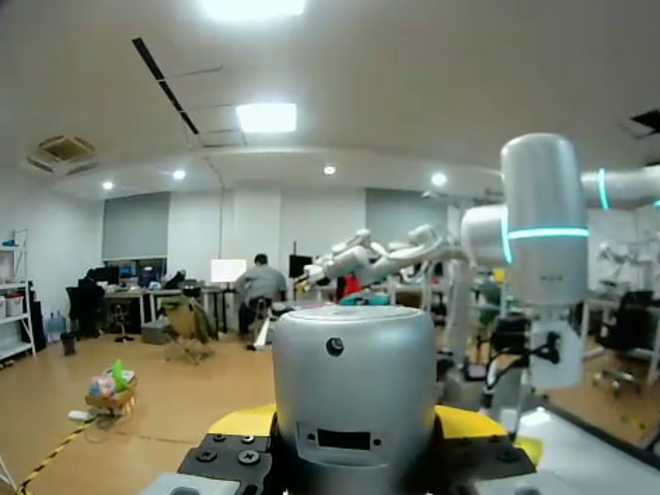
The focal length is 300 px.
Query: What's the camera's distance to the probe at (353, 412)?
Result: 65 mm
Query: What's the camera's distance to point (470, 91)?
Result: 2193 mm
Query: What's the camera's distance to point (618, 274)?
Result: 2130 mm
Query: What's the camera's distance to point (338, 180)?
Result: 4824 mm
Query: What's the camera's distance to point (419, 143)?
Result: 3461 mm
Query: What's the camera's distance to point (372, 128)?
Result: 3177 mm
